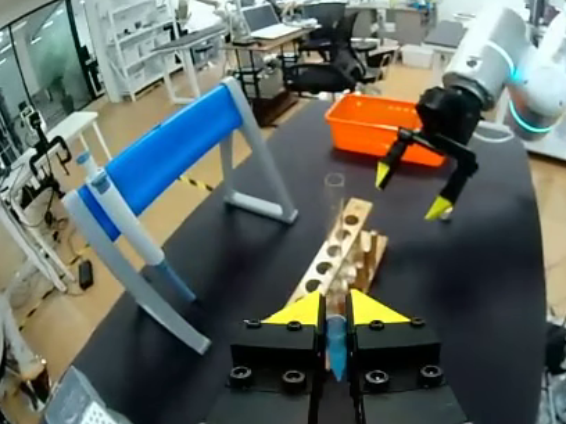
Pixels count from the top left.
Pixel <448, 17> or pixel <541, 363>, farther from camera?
pixel <448, 17>
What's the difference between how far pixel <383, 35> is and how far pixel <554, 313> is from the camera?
2.436 m
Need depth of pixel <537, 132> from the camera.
0.354 m
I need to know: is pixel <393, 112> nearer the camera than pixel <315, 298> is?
no
